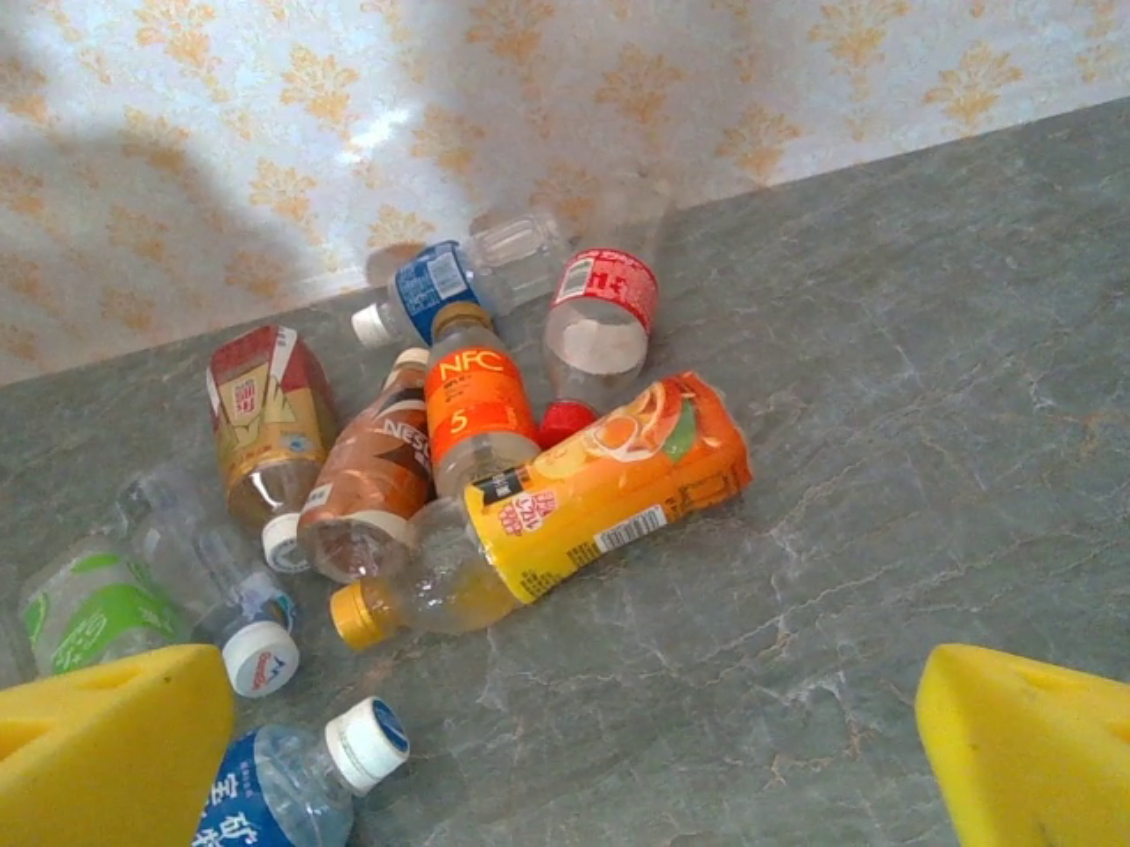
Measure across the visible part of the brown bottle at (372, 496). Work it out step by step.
True span ≈ 11.4 cm
Edges: (330, 578), (425, 396)
Span in pixels = √((425 - 330)² + (578 - 396)²) = 205 px
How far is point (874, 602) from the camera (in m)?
0.290
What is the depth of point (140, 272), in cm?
60.1
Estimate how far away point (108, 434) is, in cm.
56.6
